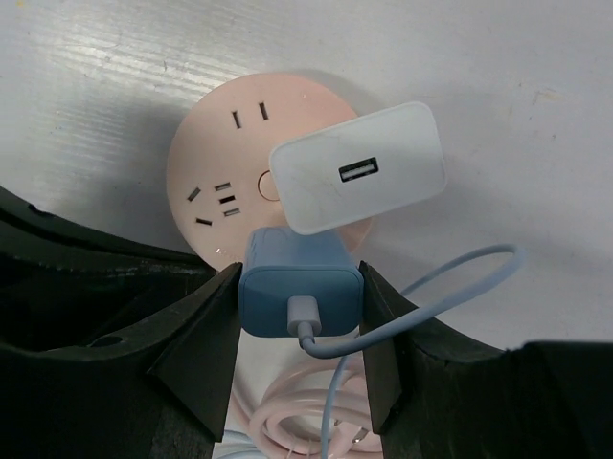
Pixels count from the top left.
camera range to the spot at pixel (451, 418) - 5.3 cm
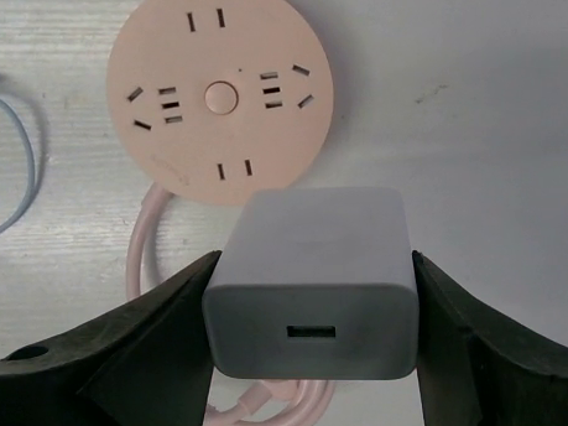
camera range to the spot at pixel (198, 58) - 21.3 cm
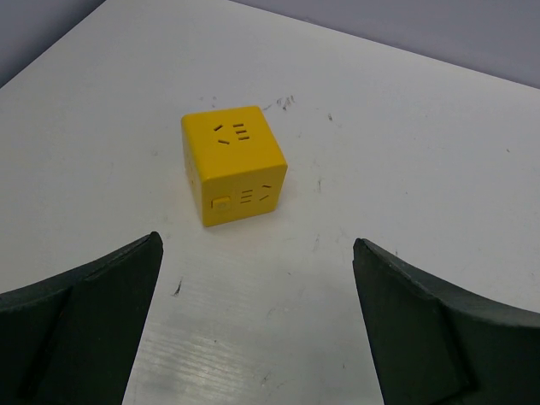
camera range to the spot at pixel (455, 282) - 25.7 cm
